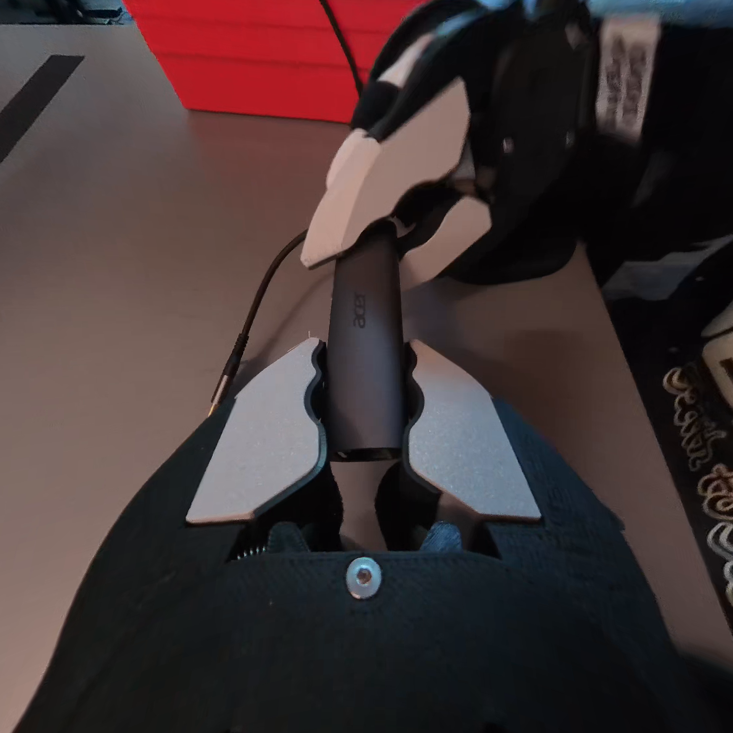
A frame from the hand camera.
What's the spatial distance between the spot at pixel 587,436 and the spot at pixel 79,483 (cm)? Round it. 32 cm
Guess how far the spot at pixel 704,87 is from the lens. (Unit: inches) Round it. 4 in
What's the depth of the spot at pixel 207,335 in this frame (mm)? 230 mm
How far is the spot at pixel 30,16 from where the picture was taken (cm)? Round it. 209 cm
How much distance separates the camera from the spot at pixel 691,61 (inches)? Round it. 4 in
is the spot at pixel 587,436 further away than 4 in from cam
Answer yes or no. yes
